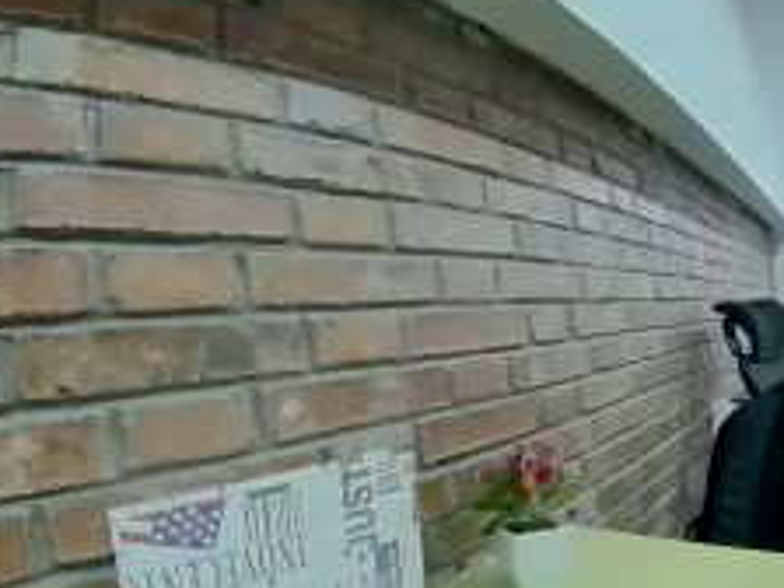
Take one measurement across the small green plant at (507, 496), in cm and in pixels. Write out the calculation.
Physical size ≈ 8.8 cm
Edge pixels: (478, 507), (560, 477)
Size in the image = sqrt((560 - 478)^2 + (507 - 477)^2) = 87 px
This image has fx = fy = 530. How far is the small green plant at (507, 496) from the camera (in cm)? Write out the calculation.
Depth = focal length * physical size / size in the image = 530 * 8.8 / 87 = 53.6 cm
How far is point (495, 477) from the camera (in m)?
0.521
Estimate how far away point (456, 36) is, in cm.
64.3
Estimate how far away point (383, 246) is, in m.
0.535
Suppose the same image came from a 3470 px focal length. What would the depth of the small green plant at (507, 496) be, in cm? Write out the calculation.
Depth = focal length * physical size / size in the image = 3470 * 8.8 / 87 = 351.0 cm
